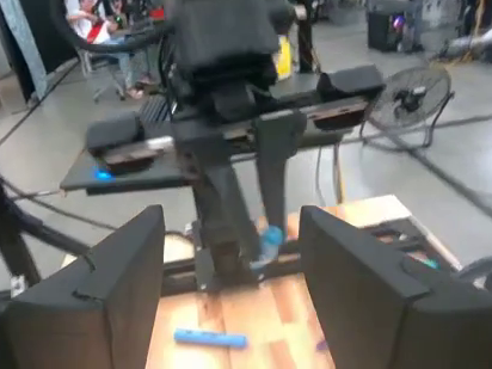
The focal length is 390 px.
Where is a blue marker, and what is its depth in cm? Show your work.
Pixel: (192, 337)
Opposite edges: (174, 334), (247, 342)
Size in pixels = √((247 - 174)² + (342 - 334)²) = 73 px
Real size ≈ 11.9 cm
Depth = focal length · real size / size in pixels = 390 · 11.9 / 73 = 63.6 cm
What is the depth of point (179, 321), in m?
0.674
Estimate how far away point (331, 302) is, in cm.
8.5
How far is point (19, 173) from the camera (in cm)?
339.8
